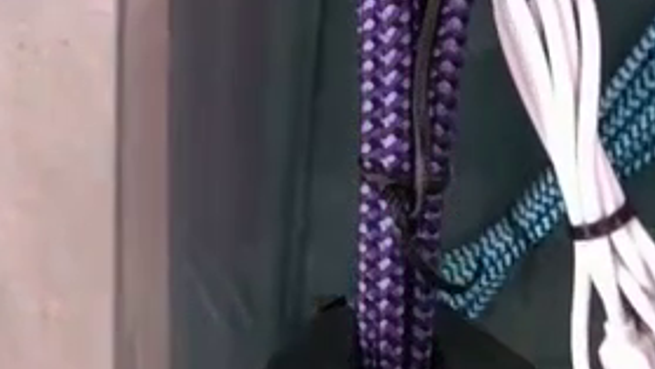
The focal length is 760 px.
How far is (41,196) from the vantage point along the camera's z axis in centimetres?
23.7

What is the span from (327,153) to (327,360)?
4.95 inches

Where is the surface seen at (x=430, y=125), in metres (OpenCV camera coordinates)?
(0.012, -0.007, 0.086)

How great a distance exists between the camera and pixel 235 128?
0.692 ft

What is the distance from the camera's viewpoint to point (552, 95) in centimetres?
15.3

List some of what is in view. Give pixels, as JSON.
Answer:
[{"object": "white cable", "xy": [609, 245]}]

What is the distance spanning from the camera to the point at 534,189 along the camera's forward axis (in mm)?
183

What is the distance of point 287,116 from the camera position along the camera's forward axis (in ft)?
0.675

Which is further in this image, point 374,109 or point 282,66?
point 282,66

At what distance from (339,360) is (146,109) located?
151 millimetres

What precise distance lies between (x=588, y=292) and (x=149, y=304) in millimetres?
132

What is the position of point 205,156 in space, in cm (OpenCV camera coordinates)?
(-3.5, -0.8, 21.6)

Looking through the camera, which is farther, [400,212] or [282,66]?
[282,66]

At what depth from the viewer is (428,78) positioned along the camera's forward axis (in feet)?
0.278

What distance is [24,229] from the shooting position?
0.793ft

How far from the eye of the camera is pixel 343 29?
0.195m

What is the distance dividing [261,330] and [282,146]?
0.056m
